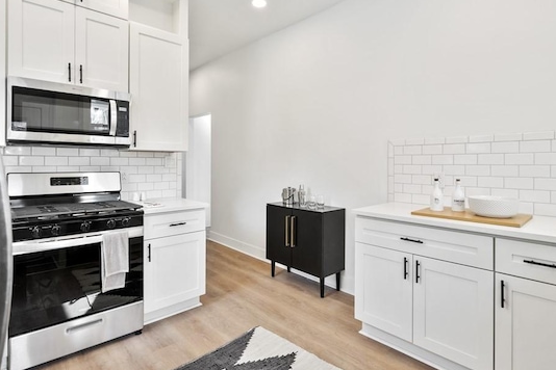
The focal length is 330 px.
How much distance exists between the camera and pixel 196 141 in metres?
5.86

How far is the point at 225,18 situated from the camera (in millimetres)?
3601

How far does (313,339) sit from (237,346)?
542 millimetres

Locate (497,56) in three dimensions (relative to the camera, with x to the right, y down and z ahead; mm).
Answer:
(1489, -875, 2226)

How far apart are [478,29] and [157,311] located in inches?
125

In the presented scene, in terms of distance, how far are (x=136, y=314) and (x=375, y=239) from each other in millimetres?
1784

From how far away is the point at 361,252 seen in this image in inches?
94.7

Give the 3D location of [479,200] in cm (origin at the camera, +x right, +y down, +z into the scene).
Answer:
(119, 9, 196)

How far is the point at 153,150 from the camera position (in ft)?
9.27

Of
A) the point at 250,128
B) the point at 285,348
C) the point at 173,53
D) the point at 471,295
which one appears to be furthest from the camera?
the point at 250,128

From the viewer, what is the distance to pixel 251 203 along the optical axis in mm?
4407

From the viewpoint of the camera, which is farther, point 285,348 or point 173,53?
point 173,53

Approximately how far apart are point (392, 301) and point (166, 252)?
1.69 meters

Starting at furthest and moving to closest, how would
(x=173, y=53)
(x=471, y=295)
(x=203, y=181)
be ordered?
(x=203, y=181) > (x=173, y=53) > (x=471, y=295)

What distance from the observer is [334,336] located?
8.00ft

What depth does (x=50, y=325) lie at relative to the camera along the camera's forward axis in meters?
2.05

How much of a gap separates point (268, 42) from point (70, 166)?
8.74 ft

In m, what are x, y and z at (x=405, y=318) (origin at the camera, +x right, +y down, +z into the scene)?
(0.82, 0.86, 2.16)

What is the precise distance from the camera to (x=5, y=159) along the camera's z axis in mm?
2309

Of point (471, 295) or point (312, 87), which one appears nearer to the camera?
point (471, 295)

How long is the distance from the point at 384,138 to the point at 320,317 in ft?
5.30

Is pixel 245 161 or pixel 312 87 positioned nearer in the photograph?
pixel 312 87

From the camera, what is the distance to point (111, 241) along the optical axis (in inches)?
88.2
